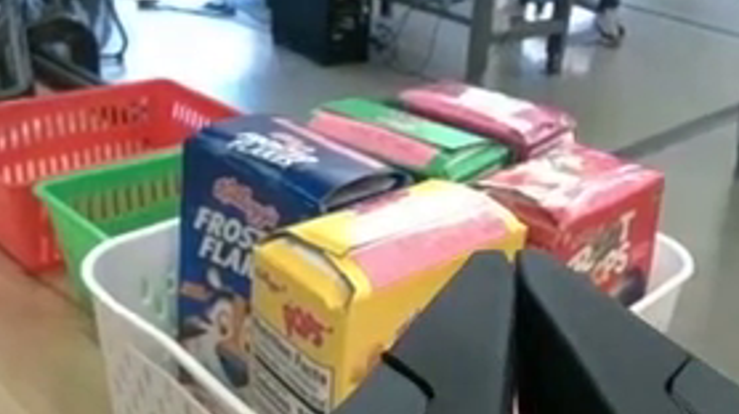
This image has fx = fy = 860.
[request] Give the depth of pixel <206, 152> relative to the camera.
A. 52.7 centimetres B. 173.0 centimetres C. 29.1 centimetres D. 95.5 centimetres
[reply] C
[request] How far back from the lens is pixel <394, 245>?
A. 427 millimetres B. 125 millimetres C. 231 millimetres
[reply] C
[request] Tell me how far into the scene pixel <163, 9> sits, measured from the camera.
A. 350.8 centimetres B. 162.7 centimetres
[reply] A
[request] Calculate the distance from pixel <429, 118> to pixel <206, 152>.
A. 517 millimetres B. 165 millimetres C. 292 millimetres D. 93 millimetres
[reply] D
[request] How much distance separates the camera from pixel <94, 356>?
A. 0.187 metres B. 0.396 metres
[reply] B
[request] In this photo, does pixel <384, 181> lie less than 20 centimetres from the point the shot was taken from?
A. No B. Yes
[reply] A
